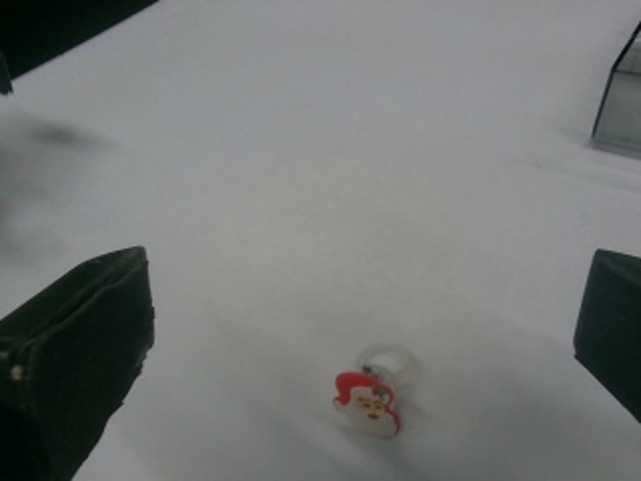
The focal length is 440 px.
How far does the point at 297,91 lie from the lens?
31.7 centimetres

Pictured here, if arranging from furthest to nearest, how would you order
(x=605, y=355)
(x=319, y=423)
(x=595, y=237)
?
(x=595, y=237), (x=319, y=423), (x=605, y=355)

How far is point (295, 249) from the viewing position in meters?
0.21

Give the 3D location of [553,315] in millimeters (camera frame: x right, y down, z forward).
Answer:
(91, 29, 169)

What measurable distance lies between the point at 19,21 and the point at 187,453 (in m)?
0.56

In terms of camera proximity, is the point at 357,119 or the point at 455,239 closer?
the point at 455,239

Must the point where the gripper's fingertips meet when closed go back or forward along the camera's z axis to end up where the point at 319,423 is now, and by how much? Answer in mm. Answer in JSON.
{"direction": "forward", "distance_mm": 45}

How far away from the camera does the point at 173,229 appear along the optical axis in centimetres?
23.9

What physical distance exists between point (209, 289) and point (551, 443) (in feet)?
0.49

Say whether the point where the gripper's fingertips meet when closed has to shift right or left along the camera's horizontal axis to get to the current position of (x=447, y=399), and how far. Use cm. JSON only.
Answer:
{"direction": "right", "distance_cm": 3.7}

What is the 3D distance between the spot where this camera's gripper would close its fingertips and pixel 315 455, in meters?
0.08

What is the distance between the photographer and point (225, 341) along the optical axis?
0.19m

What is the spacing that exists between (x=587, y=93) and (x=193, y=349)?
0.26 meters

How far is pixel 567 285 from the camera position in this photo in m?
0.18

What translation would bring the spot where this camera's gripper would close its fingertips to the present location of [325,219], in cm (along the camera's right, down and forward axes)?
(-0.6, -1.7, 11.3)

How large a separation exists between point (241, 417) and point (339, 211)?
0.364 ft

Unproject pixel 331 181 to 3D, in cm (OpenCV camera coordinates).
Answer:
(0.6, -3.3, 24.4)

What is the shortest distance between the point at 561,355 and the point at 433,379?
4.7 cm

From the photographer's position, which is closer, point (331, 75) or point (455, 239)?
point (455, 239)

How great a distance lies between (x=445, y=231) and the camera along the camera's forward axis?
0.21m

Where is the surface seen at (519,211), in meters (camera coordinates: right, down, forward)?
(0.095, -0.014, 0.207)

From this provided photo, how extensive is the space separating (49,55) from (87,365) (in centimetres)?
55.3

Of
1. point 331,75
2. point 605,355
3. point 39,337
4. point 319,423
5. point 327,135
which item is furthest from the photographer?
point 331,75

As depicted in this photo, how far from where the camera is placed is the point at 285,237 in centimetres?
22.1

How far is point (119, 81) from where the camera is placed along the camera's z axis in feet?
1.25

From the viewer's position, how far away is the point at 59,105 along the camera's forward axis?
370 mm

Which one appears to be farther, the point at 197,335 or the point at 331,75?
the point at 331,75
